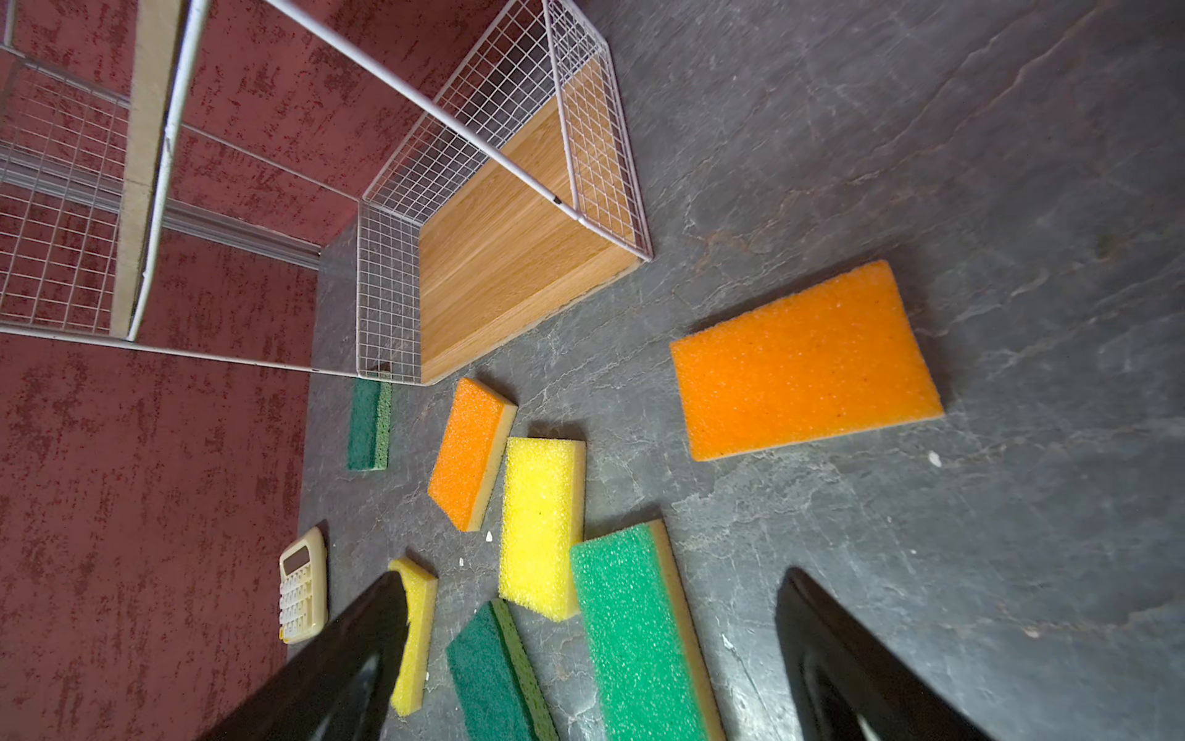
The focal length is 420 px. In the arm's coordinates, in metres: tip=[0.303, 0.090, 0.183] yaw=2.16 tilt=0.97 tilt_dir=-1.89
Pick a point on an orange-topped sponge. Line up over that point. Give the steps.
Orange-topped sponge: pixel (812, 368)
Spot straight below the gripper: (796, 523)
Offset right in the picture ≈ 0.022 m
Offset up in the picture ≈ 0.071 m
Picture right, in the arm's axes = (cos(yaw), sin(yaw)) = (cos(2.16), sin(2.16)) = (-0.556, 0.831)
Picture up, in the arm's axes = (-sin(yaw), cos(yaw)) = (-0.831, -0.556)
Move = offset right × picture right + offset up × picture up = 0.022 × (-0.556, 0.831) + 0.071 × (-0.831, -0.556) = (-0.071, -0.021) m
New position = tip + move = (0.303, 0.090) + (-0.071, -0.021) = (0.232, 0.069) m
Length of the move = √((-0.071)² + (-0.021)²) = 0.074 m
Lined up to begin with (within 0.02 m)? 0.074 ≥ 0.02, so no
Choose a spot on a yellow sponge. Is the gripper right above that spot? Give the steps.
Yellow sponge: pixel (545, 464)
Spot straight below the gripper: (796, 523)
Offset right in the picture ≈ -0.164 m
Offset up in the picture ≈ 0.030 m
Picture right, in the arm's axes = (cos(yaw), sin(yaw)) = (cos(2.16), sin(2.16)) = (-0.556, 0.831)
Picture up, in the arm's axes = (-sin(yaw), cos(yaw)) = (-0.831, -0.556)
Move = offset right × picture right + offset up × picture up = -0.164 × (-0.556, 0.831) + 0.030 × (-0.831, -0.556) = (0.066, -0.153) m
New position = tip + move = (0.303, 0.090) + (0.066, -0.153) = (0.369, -0.063) m
Length of the move = √(0.066² + (-0.153)²) = 0.167 m
Lined up (within 0.02 m)? 0.167 ≥ 0.02, so no
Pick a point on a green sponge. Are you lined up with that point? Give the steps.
Green sponge: pixel (500, 696)
Spot straight below the gripper: (796, 523)
Offset right in the picture ≈ -0.215 m
Offset up in the picture ≈ -0.128 m
Picture right, in the arm's axes = (cos(yaw), sin(yaw)) = (cos(2.16), sin(2.16)) = (-0.556, 0.831)
Picture up, in the arm's axes = (-sin(yaw), cos(yaw)) = (-0.831, -0.556)
Move = offset right × picture right + offset up × picture up = -0.215 × (-0.556, 0.831) + (-0.128) × (-0.831, -0.556) = (0.226, -0.107) m
New position = tip + move = (0.303, 0.090) + (0.226, -0.107) = (0.529, -0.017) m
Length of the move = √(0.226² + (-0.107)²) = 0.250 m
Lined up (within 0.02 m)? 0.250 ≥ 0.02, so no
